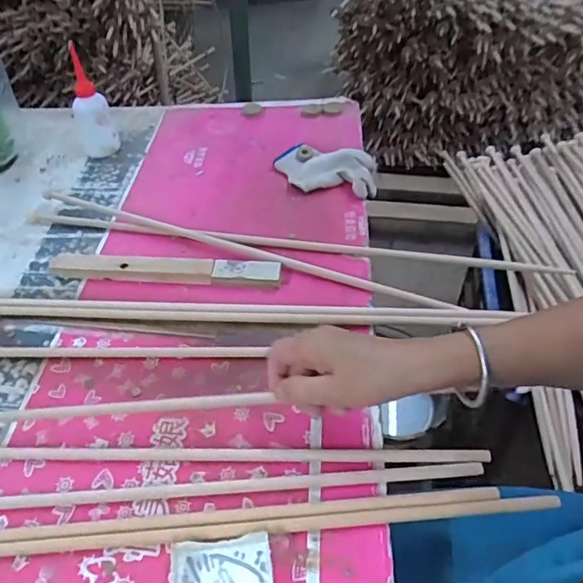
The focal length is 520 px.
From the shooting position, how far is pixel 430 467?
459 millimetres

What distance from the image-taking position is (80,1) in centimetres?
119.0

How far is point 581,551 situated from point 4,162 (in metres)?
0.883

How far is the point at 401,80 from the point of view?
5.231 ft

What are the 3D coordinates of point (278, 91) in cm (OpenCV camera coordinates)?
(-7.5, -101.4, 259.9)

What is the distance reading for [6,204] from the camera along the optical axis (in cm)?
74.2

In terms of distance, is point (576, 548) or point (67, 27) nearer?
point (576, 548)

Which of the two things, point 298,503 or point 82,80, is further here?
point 82,80

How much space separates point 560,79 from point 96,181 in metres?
1.357

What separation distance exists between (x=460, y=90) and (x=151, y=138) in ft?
3.481

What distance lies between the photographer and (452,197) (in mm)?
1621

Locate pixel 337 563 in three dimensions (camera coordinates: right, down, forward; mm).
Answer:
(33, 205, 408)

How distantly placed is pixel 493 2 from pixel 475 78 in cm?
19.4

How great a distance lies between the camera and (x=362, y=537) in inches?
16.67

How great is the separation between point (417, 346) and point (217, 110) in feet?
2.197

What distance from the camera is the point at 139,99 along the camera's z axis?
147.9cm

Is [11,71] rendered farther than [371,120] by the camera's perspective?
No

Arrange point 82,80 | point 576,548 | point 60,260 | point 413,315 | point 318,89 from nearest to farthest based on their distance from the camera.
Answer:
1. point 576,548
2. point 413,315
3. point 60,260
4. point 82,80
5. point 318,89

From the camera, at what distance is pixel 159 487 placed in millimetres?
445

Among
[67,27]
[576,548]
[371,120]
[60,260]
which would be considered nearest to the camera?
[576,548]

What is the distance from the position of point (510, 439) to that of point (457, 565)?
548mm

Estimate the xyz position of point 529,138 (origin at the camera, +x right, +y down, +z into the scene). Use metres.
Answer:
(0.672, -0.443, 1.571)

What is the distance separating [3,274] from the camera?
2.105 ft
